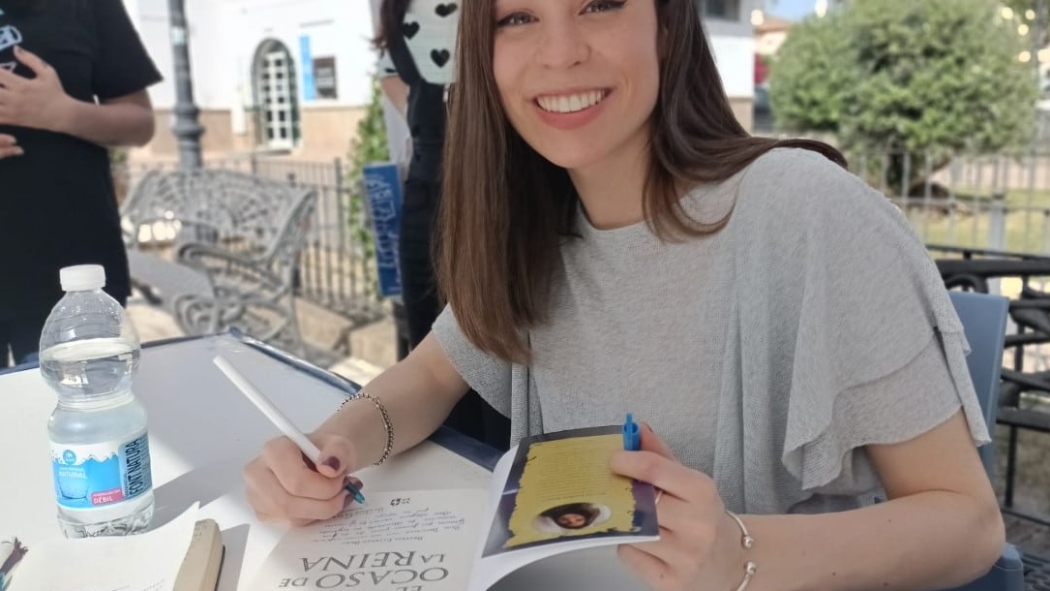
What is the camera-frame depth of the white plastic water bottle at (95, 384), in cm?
108.8
